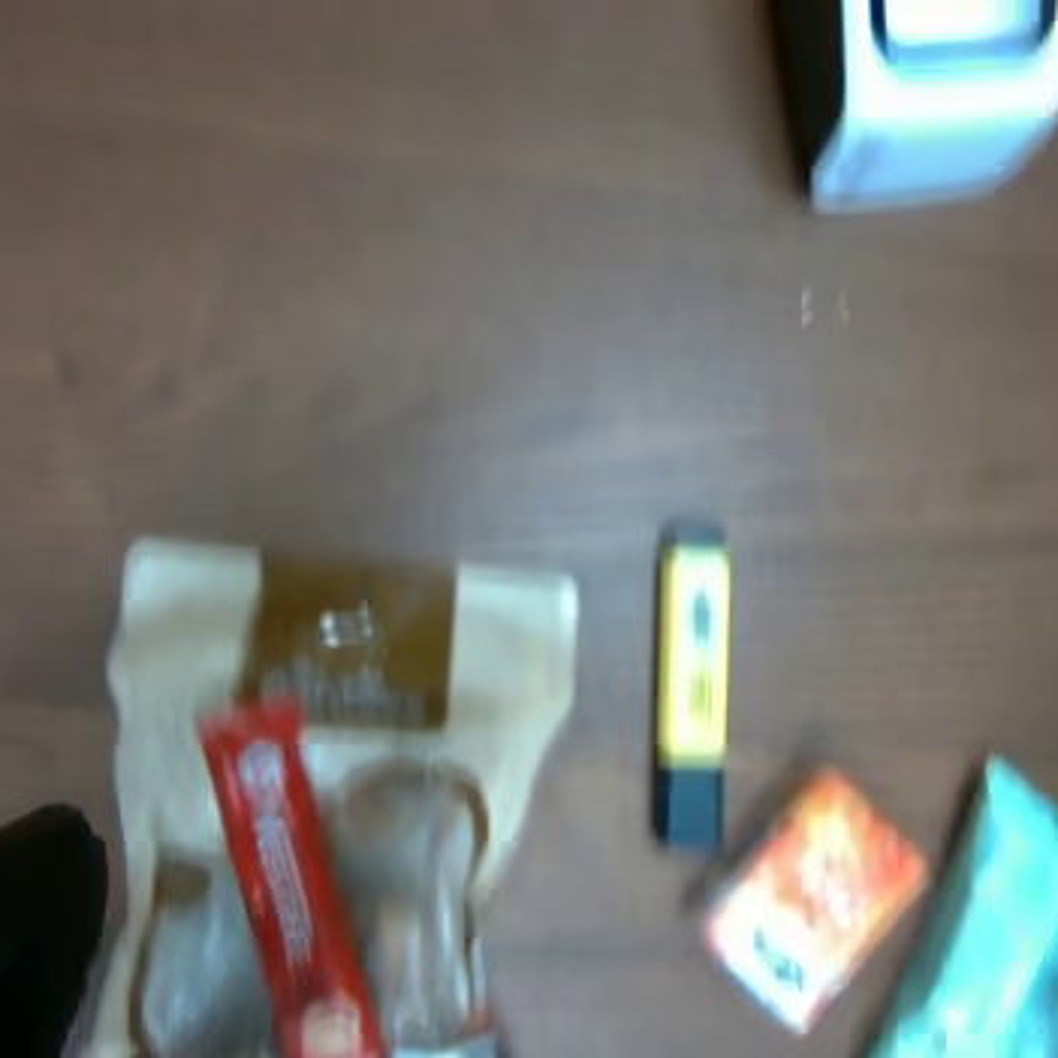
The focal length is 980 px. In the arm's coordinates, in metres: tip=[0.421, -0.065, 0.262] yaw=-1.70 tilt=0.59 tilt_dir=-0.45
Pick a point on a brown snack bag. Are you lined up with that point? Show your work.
Brown snack bag: pixel (423, 652)
Spot straight below the gripper: (457, 683)
Gap right in the image ≈ -0.012 m
Gap up in the image ≈ 0.009 m
Image right, in the arm's axes = (cos(yaw), sin(yaw)) = (cos(-1.70), sin(-1.70)) = (-0.129, -0.992)
Image up, in the arm's axes = (-sin(yaw), cos(yaw)) = (0.992, -0.129)
Move = gap right × image right + gap up × image up = -0.012 × (-0.129, -0.992) + 0.009 × (0.992, -0.129) = (0.010, 0.011) m
New position = tip + move = (0.421, -0.065) + (0.010, 0.011) = (0.431, -0.054) m
Distance to move = √(0.010² + 0.011²) = 0.015 m
Lined up (within 0.02 m)? 0.015 < 0.02, so yes
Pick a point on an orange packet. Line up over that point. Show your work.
Orange packet: pixel (821, 890)
Spot straight below the gripper: (457, 683)
Gap right in the image ≈ 0.129 m
Gap up in the image ≈ -0.074 m
Image right, in the arm's axes = (cos(yaw), sin(yaw)) = (cos(-1.70), sin(-1.70)) = (-0.129, -0.992)
Image up, in the arm's axes = (-sin(yaw), cos(yaw)) = (0.992, -0.129)
Move = gap right × image right + gap up × image up = 0.129 × (-0.129, -0.992) + (-0.074) × (0.992, -0.129) = (-0.090, -0.118) m
New position = tip + move = (0.421, -0.065) + (-0.090, -0.118) = (0.331, -0.183) m
Distance to move = √((-0.090)² + (-0.118)²) = 0.148 m
Lined up already (within 0.02 m)? 0.148 ≥ 0.02, so no
